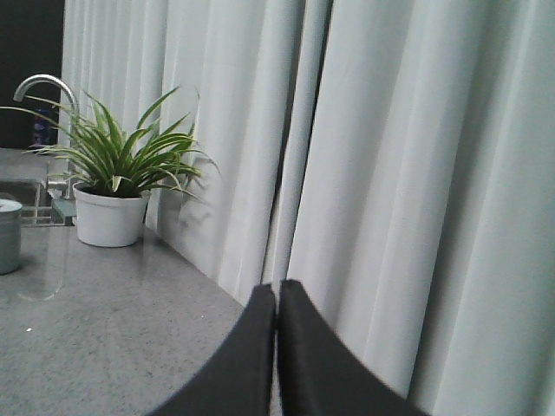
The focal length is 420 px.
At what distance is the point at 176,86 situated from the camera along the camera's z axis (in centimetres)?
106.6

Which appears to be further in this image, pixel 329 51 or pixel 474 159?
pixel 329 51

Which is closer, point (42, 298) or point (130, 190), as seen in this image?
point (42, 298)

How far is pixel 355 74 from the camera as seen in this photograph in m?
0.613

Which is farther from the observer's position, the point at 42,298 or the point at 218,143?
the point at 218,143

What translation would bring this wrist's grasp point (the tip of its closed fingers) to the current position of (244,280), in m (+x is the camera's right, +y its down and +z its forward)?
(-0.073, 0.129, 0.723)

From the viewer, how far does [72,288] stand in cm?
79.7

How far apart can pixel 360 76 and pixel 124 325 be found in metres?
0.540

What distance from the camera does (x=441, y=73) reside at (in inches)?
19.92

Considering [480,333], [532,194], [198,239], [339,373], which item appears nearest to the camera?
[339,373]

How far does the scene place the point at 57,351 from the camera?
602mm

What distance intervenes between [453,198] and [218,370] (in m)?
0.527

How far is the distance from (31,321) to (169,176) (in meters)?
0.468

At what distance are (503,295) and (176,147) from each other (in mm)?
759

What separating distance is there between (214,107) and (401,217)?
1.694ft

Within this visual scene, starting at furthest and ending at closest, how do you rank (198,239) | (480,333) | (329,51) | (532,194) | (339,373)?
1. (198,239)
2. (329,51)
3. (480,333)
4. (532,194)
5. (339,373)

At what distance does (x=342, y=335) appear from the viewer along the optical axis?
0.686m

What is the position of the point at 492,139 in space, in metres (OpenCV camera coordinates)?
(0.237, -0.067, 0.479)

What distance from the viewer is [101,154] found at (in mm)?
1005

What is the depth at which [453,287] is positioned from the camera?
1.748 feet

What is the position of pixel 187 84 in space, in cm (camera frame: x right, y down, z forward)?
(-22.3, -27.5, 102.3)

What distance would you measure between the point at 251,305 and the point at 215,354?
0.064ft

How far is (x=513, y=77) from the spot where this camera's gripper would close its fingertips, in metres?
0.445

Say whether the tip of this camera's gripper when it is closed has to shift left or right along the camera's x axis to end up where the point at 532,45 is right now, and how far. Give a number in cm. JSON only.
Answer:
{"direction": "right", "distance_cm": 25.5}

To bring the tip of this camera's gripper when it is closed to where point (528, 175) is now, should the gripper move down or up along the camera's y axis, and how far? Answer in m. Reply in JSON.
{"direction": "up", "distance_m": 0.057}

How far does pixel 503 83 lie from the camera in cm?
47.8

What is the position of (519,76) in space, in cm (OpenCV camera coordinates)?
(24.7, -12.6, 44.2)
